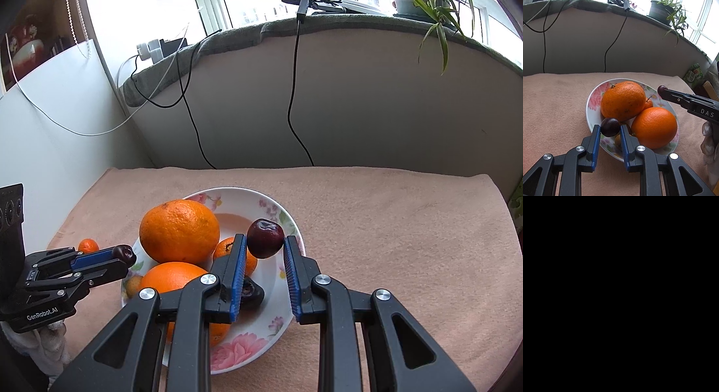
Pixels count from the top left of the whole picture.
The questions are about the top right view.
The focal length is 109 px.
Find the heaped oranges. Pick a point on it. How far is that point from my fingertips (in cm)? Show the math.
Where the fingertips would meet: at (610, 128), depth ≈ 13.1 cm
Heaped oranges: at (623, 103), depth ≈ 14.1 cm
Forward = object depth - fingertip depth = 14.1 - 13.1 = 1.0 cm
Right of the fingertips ≈ 1.7 cm
Down from the fingertips ≈ -3.0 cm
Distance = √(forward² + right² + down²) = √(1.0² + 1.7² + (-3.0)²) = 3.6 cm
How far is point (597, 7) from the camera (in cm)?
25.0
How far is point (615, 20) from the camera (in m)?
0.302
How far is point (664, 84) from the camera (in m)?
0.335
